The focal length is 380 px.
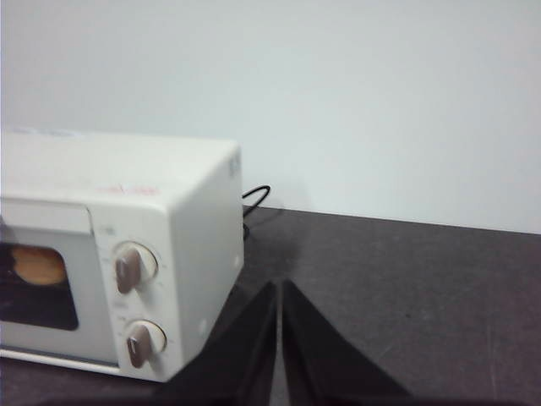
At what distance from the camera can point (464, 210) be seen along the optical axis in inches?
27.72

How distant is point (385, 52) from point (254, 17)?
0.743 feet

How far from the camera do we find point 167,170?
34.9 cm

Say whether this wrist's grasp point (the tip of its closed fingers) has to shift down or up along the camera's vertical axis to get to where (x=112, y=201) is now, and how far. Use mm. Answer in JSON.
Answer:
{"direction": "up", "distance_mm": 30}

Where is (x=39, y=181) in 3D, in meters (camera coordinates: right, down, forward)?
(-0.195, -0.017, 0.314)

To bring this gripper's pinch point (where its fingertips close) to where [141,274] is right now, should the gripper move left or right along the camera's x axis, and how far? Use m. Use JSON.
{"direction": "left", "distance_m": 0.107}

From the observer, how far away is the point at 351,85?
0.657m

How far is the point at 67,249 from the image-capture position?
31.0 cm

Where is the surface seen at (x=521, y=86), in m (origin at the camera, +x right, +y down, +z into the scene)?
(0.389, -0.184, 0.610)

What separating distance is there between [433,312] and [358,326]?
0.105 m

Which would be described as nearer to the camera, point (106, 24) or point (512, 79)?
point (512, 79)

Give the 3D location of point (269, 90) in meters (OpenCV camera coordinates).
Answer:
(-0.014, -0.200, 0.687)

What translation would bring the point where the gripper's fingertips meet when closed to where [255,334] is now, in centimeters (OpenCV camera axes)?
(-0.6, 0.0, -3.7)

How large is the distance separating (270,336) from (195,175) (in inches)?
10.13

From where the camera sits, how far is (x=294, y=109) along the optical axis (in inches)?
27.22

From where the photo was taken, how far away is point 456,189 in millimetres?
692

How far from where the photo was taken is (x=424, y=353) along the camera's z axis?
0.425m

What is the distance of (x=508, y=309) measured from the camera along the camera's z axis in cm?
49.6

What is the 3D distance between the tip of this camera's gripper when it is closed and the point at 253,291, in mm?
410

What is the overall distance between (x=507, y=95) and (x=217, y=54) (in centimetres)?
49.0

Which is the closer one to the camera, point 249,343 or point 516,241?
point 249,343

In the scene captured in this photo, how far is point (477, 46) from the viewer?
601 mm

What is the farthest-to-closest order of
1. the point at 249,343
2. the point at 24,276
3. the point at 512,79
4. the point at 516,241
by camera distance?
the point at 516,241 > the point at 512,79 > the point at 24,276 > the point at 249,343

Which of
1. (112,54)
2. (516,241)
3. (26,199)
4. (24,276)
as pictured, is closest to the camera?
(26,199)

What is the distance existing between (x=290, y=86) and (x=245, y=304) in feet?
1.280

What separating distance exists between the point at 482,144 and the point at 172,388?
27.70 inches

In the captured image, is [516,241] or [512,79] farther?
[516,241]
